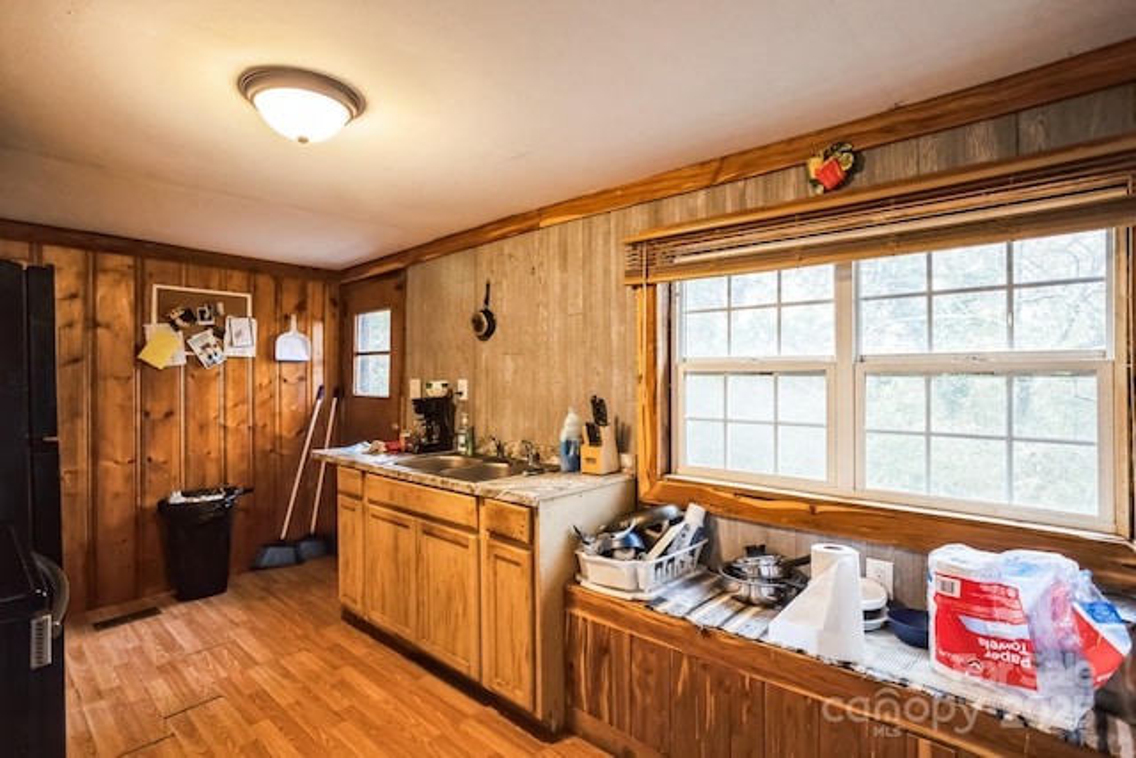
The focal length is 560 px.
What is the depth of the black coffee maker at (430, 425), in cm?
352.7
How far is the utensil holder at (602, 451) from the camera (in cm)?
260.5
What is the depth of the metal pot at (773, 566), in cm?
202.3
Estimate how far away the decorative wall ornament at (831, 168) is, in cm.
199.2
